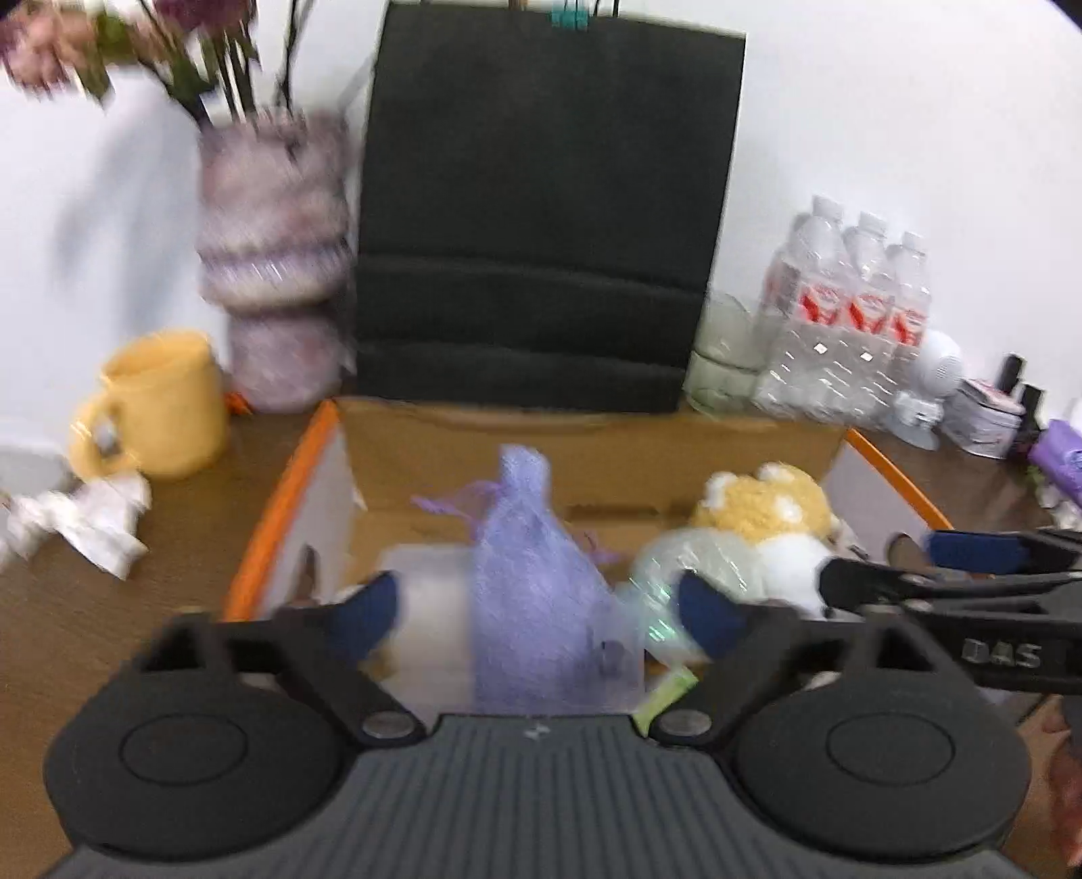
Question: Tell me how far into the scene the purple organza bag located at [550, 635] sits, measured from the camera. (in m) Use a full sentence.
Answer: Measured from the camera, the purple organza bag located at [550, 635] is 0.168 metres away.

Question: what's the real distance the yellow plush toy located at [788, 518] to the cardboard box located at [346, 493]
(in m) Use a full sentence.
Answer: The cardboard box located at [346, 493] lies at a distance from the yellow plush toy located at [788, 518] of about 0.234 metres.

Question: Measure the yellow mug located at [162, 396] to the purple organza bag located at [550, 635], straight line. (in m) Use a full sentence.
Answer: The vector from the yellow mug located at [162, 396] to the purple organza bag located at [550, 635] has a length of 0.290 metres.

